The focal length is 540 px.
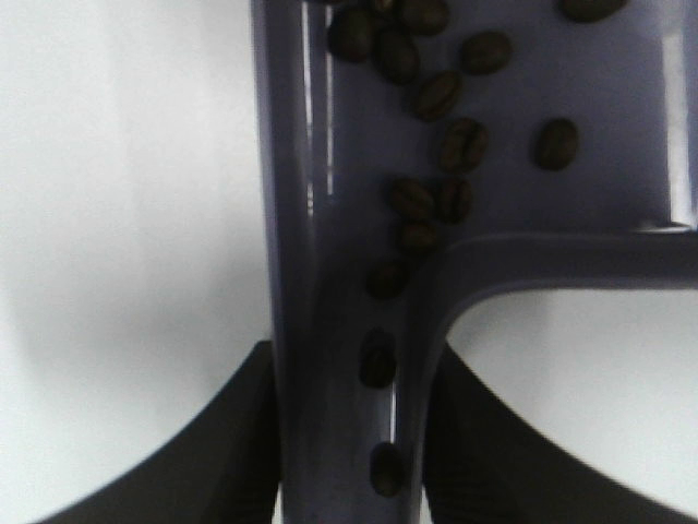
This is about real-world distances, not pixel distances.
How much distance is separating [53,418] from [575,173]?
5.81 inches

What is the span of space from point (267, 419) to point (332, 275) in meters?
0.046

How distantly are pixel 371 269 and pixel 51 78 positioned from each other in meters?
0.082

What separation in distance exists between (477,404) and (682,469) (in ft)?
0.327

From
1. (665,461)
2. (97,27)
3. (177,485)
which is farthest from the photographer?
(665,461)

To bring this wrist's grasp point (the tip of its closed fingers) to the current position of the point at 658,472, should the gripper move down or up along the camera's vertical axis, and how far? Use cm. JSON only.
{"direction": "down", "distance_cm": 3.3}

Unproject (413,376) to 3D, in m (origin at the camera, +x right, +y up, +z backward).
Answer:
(0.017, -0.034, -0.134)

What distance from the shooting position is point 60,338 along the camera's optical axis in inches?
5.42

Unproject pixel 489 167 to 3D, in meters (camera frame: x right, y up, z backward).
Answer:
(0.034, 0.017, -0.130)

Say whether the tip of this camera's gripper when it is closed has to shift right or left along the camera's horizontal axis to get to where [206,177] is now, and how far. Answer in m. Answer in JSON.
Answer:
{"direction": "left", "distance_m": 0.032}

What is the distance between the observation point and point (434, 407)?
0.100m

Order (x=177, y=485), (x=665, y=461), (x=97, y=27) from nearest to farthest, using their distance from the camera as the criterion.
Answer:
(x=177, y=485), (x=97, y=27), (x=665, y=461)

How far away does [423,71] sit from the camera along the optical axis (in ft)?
0.407

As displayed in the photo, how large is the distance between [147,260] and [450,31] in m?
0.088

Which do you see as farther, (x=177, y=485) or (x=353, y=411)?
(x=353, y=411)

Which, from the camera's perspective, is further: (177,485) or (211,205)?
(211,205)

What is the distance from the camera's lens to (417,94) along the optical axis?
4.89 inches

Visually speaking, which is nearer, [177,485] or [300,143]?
[177,485]

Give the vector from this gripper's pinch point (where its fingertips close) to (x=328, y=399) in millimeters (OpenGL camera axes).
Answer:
(-5, -10, -21)

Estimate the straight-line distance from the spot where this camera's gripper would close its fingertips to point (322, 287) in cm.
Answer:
2.5

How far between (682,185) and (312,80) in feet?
0.305

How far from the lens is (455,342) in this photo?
0.134 m

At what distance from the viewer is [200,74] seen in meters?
0.113

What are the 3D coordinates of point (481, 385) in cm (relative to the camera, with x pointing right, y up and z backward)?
(2.4, -2.6, -9.5)

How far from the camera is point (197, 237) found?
5.01 inches

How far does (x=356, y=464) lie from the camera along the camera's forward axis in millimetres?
146

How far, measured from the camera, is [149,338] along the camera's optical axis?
0.138 meters
